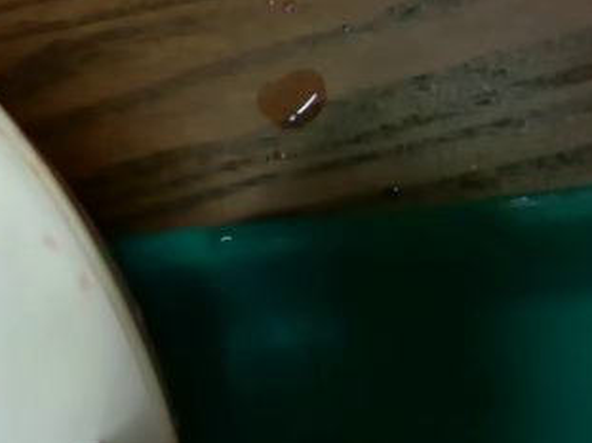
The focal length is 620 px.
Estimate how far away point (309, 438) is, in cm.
10.0
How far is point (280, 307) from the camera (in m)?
0.097
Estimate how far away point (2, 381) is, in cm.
9.7
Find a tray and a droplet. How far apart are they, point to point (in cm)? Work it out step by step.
Tray: at (526, 360), depth ~ 9.1 cm
Droplet: at (296, 97), depth ~ 10.3 cm
Offset in the image plane ~ 5.3 cm
Depth offset = 10.3 - 9.1 = 1.2 cm
Distance = sqrt(offset in the image plane**2 + depth offset**2) = sqrt(5.3**2 + 1.2**2) = 5.4 cm
